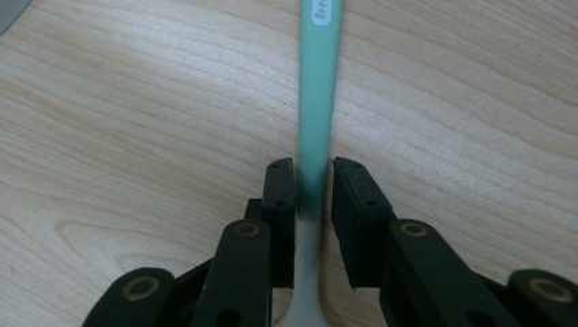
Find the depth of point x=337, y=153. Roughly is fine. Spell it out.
ten centimetres
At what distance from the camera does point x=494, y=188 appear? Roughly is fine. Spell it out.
eleven centimetres
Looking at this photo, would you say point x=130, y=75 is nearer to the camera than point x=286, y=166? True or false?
false
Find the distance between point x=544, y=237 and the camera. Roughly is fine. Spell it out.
eleven centimetres
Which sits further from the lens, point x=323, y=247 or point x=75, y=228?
point x=75, y=228
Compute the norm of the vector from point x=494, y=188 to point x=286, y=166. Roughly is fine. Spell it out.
eight centimetres
